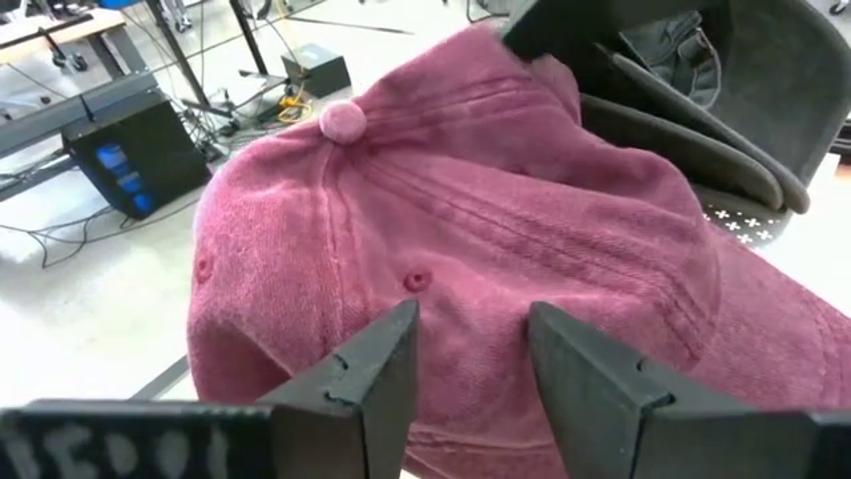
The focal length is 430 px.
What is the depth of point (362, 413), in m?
0.062
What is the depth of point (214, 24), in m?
3.078
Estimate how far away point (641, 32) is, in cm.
27.6
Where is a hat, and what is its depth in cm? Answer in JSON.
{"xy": [447, 197], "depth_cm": 14.0}
